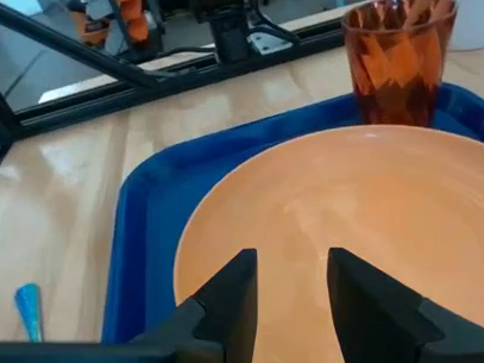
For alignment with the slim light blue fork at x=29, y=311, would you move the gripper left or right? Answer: left
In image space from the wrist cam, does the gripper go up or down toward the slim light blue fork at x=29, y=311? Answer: down
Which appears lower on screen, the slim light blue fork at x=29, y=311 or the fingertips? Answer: the slim light blue fork at x=29, y=311
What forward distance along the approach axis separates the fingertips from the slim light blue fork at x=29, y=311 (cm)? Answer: 15.5 centimeters
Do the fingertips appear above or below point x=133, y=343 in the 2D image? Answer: above
